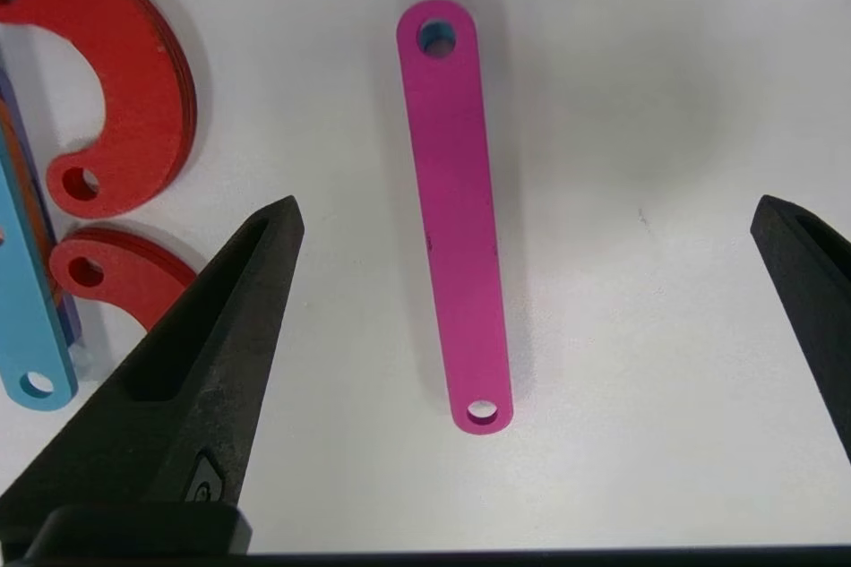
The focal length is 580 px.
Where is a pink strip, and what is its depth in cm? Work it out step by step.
Pixel: (455, 218)
Edge pixels: (422, 221), (494, 212)
Size in pixels = sqrt((494 - 422)**2 + (221 - 212)**2) = 73 px
Actual size ~ 2.0 cm
Distance from the camera = focal length * actual size / size in pixels = 580 * 2.0 / 73 = 15.9 cm
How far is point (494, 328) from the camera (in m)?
0.17
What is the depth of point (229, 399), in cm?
8.5
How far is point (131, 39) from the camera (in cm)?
14.3
